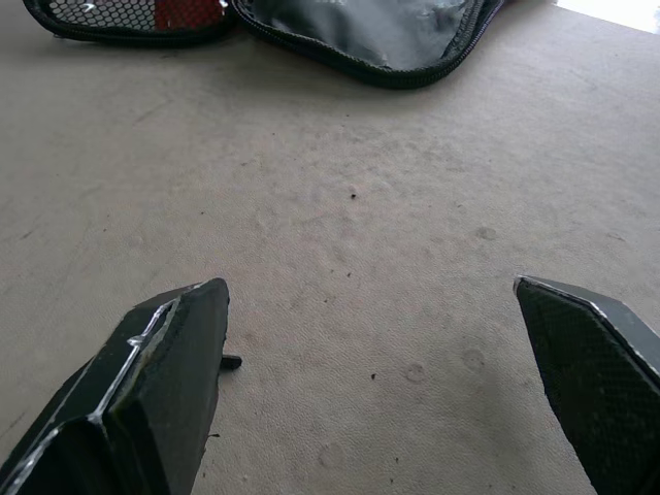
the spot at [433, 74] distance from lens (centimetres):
18
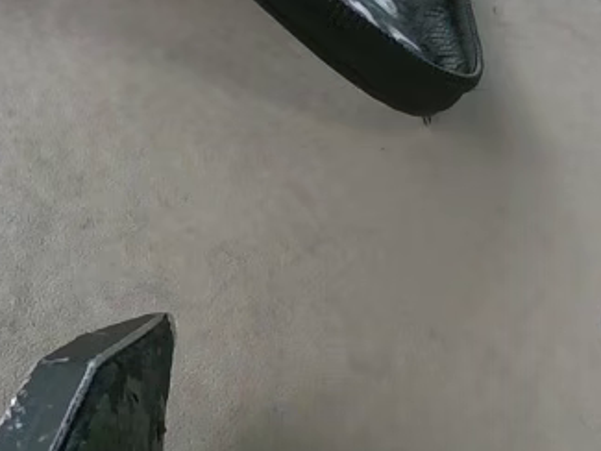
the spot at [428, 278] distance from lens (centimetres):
13
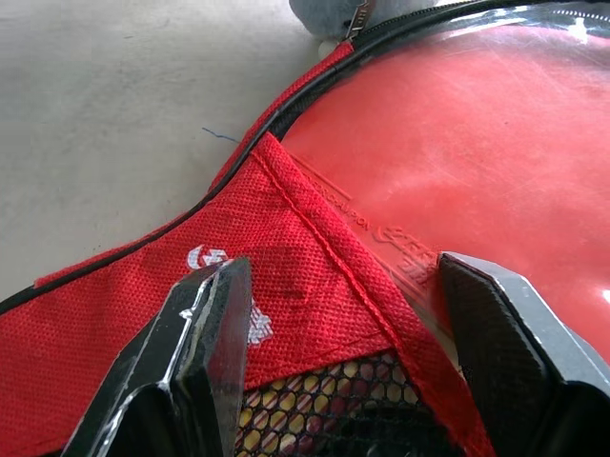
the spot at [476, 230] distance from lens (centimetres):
11
